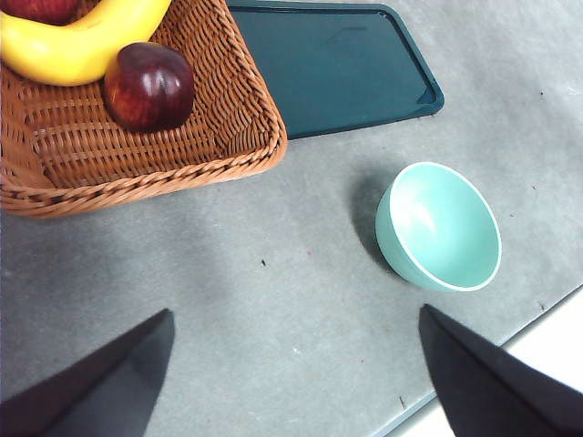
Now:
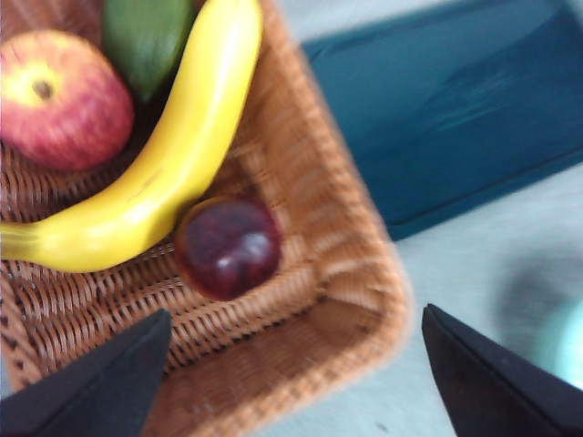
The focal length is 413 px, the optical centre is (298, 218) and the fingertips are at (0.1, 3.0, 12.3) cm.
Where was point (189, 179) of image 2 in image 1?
[123, 38]
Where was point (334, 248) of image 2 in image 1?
[233, 112]
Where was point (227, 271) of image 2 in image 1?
[151, 86]
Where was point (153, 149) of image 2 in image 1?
[99, 10]
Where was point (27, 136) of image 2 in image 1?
out of view
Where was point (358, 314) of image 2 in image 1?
[249, 148]
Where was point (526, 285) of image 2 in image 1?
[368, 184]
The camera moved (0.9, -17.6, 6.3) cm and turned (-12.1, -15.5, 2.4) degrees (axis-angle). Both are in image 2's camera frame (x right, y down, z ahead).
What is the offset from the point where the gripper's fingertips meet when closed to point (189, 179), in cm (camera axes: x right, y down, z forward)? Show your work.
Same point in image 1: (123, 38)
Lens distortion: small
With the camera's turn undone = (123, 38) rotated by (12.1, 15.5, -2.4) degrees = (222, -52)
Shift in y = -52 - 179 = -231 px
Pixels from centre = -52 - 218 = -270 px
Depth = (focal length · move down - pixels from centre · move ahead) / shift = (413 · (-17.6) - (-270) · 6.3) / (-231) = (-7268.8 - (-1701)) / (-231) = -5567.8 / (-231) = 24.1 cm
Right of the camera = (x - centre x) · depth / focal length = (189 - 298) · 24.1 / 413 = -6.4 cm
Down from the camera = (y - centre y) · depth / focal length = (179 - 218) · 24.1 / 413 = -2.3 cm
Offset = (right, down, depth) - fingertips = (-6.4, -2.3, 24.1) - (0.1, 3.0, 12.3) = (-6.5, -5.3, 11.8) cm
Between the fingers? no
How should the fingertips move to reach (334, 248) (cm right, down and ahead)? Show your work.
Same point in image 1: (233, 112)
Lens distortion: small
With the camera's turn undone = (233, 112) rotated by (12.1, 15.5, -2.4) degrees = (339, 14)
Shift in y = 14 - 248 = -234 px
Pixels from centre = 14 - 218 = -204 px
Depth = (focal length · move down - pixels from centre · move ahead) / shift = (413 · (-17.6) - (-204) · 6.3) / (-234) = (-7268.8 - (-1285.2)) / (-234) = -5983.6 / (-234) = 25.6 cm
Right of the camera = (x - centre x) · depth / focal length = (334 - 298) · 25.6 / 413 = 2.2 cm
Down from the camera = (y - centre y) · depth / focal length = (248 - 218) · 25.6 / 413 = 1.9 cm
Offset = (right, down, depth) - fingertips = (2.2, 1.9, 25.6) - (0.1, 3.0, 12.3) = (2.1, -1.1, 13.3) cm
Between the fingers? no
